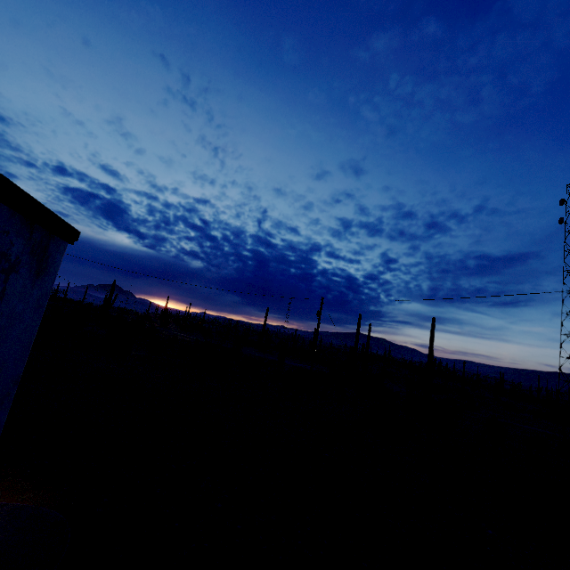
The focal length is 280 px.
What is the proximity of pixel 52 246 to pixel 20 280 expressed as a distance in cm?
79

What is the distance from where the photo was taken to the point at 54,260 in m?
4.68

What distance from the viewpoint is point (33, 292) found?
14.2ft

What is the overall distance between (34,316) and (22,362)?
74 centimetres

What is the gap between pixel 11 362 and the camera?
165 inches

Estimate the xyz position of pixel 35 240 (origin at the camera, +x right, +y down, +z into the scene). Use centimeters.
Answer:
(-359, -63, 410)

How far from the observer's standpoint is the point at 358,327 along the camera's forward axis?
1416 inches

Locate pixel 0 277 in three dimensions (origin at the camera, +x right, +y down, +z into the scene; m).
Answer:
(-3.61, -0.10, 3.62)

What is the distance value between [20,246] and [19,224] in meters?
0.30

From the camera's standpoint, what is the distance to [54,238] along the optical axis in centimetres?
454

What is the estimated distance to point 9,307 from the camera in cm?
390

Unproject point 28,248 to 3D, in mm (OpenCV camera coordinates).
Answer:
(-3599, -505, 3992)

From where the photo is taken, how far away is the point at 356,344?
35500 mm

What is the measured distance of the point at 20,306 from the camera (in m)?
4.12

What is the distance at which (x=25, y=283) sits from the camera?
411cm
